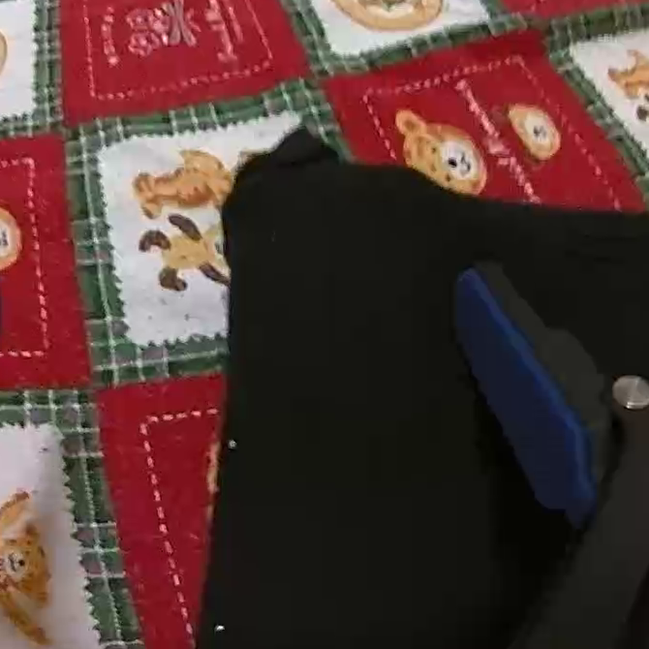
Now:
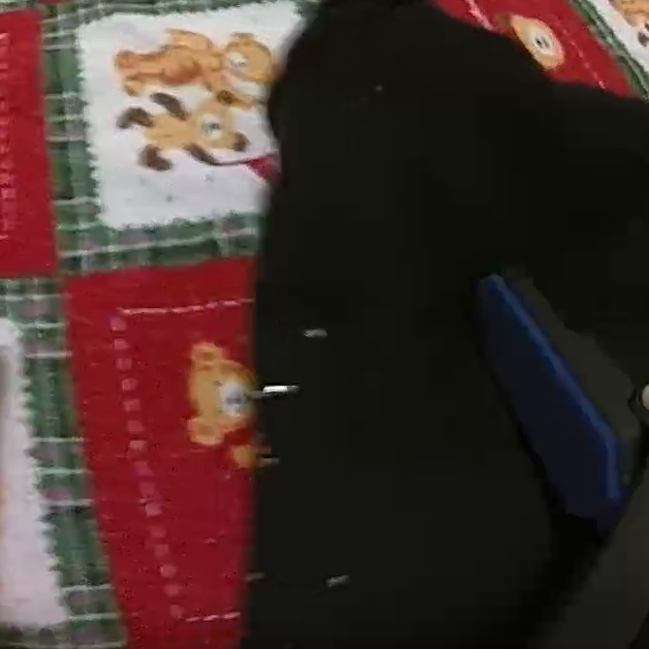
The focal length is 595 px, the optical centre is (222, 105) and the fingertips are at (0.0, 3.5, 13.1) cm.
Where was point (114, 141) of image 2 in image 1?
[137, 263]
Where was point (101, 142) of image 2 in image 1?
[125, 264]
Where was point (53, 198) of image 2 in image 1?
[86, 317]
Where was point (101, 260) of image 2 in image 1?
[129, 373]
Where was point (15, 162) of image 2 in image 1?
[49, 284]
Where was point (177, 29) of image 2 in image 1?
[190, 150]
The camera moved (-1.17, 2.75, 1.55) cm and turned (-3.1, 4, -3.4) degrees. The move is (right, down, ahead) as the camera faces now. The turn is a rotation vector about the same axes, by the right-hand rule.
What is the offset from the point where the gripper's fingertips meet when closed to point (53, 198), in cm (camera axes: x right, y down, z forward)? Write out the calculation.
Same point in image 1: (86, 317)
Lens distortion: too large to triangulate
Estimated depth ≈ 15.1 cm
Right of the camera ≈ -4.5 cm
Down from the camera ≈ 2.4 cm
Offset = (right, down, depth) - fingertips = (-4.5, 2.4, 15.1) - (0.0, 3.5, 13.1) = (-4.5, -1.1, 2.0) cm
If I closed now, would that point be between the fingertips? no
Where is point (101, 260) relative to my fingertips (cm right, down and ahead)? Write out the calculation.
Same point in image 1: (129, 373)
Lens distortion: too large to triangulate
Estimated depth ≈ 14.1 cm
Right of the camera ≈ -3.0 cm
Down from the camera ≈ 3.8 cm
Offset = (right, down, depth) - fingertips = (-3.0, 3.8, 14.1) - (0.0, 3.5, 13.1) = (-3.0, 0.3, 1.0) cm
If I closed now, would that point be between the fingertips? maybe
